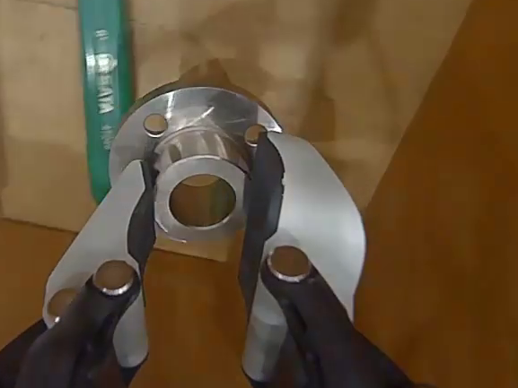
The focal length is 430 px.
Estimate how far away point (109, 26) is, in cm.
15.4
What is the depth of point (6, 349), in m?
0.08
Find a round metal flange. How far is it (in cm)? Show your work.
Pixel: (199, 156)
Opposite edges: (159, 229), (216, 87)
Apparent span = √((216 - 159)² + (229 - 87)²) = 153 px
Real span ≈ 4.5 cm
Depth = focal length × real span / apparent span = 430 × 4.5 / 153 = 12.6 cm
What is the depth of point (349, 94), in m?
0.17
